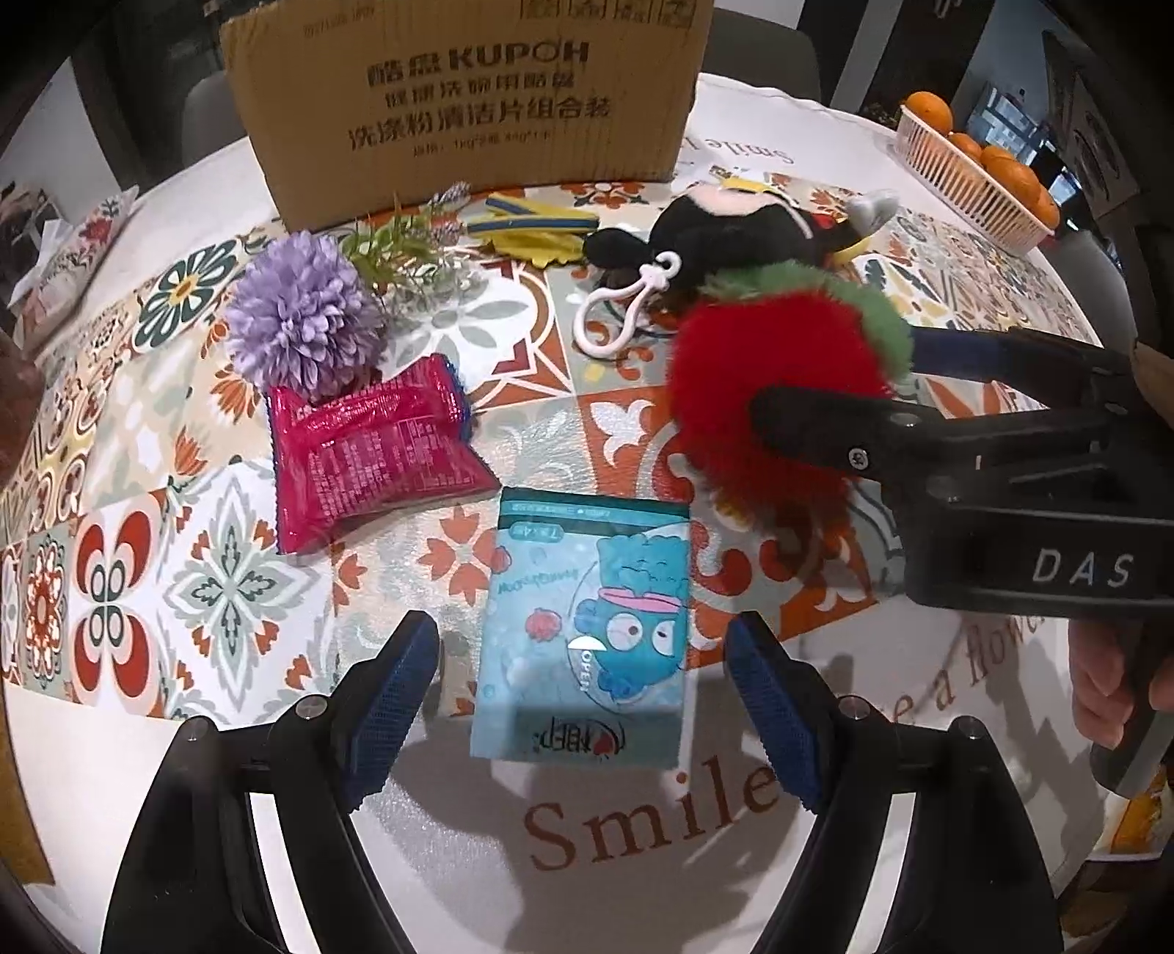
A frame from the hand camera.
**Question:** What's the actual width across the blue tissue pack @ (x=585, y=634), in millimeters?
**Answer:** 50

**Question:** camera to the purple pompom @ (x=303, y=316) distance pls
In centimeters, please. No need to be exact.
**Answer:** 12

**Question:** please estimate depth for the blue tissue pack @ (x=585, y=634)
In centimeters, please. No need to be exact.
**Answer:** 10

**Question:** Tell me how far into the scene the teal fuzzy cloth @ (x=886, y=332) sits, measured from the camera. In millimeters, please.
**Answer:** 109

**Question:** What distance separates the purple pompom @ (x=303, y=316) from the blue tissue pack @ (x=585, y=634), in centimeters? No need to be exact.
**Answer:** 13

